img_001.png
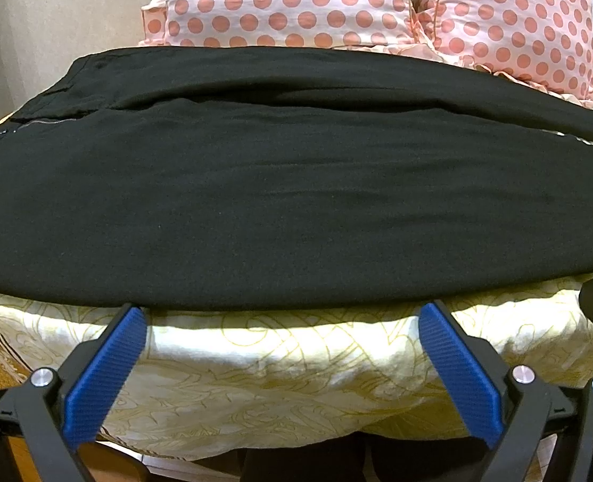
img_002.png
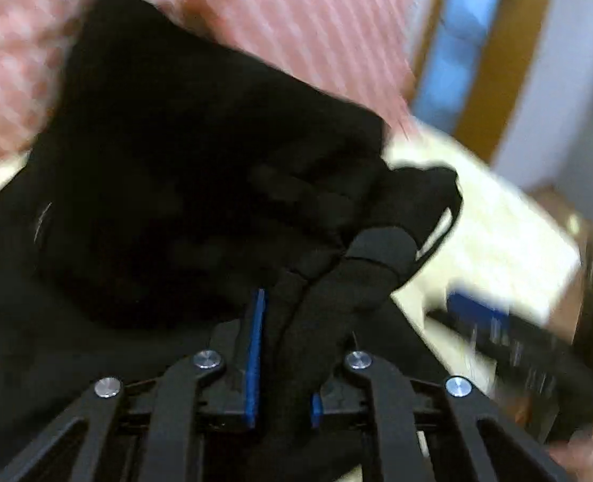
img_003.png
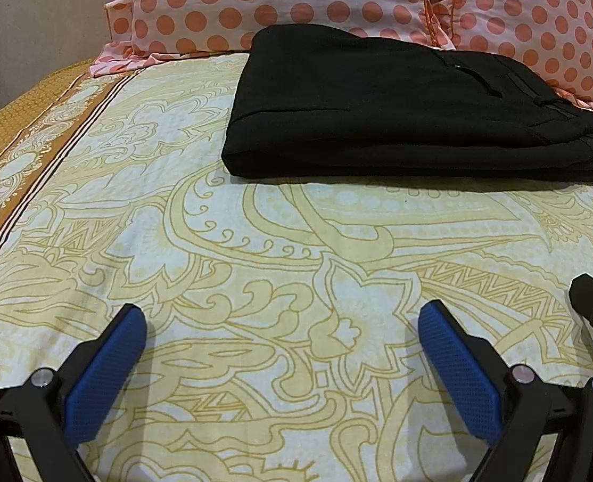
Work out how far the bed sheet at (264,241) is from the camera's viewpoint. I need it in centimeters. 13.6 centimetres
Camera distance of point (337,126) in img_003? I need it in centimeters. 15.1 centimetres
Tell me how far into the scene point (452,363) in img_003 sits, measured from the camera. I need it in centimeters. 8.2 centimetres
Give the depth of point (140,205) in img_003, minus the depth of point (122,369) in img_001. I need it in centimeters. 6.3 centimetres
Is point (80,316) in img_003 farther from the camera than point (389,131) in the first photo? no
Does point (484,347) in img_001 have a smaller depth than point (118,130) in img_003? yes
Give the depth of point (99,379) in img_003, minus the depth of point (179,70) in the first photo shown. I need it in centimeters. -22.6 centimetres
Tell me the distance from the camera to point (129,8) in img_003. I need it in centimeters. 33.2 centimetres
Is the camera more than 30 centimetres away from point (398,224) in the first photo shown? no
